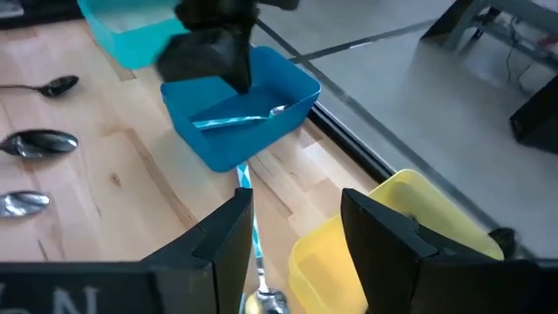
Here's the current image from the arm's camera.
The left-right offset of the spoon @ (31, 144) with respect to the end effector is 0.296 m to the left.
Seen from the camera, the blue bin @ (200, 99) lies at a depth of 0.402 m.
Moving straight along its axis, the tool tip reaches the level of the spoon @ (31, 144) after 0.211 m.
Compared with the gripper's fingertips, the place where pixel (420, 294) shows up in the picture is lower.
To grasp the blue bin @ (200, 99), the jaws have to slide left.
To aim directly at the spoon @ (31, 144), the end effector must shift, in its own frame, down.
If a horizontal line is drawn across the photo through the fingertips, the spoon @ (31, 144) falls above it.
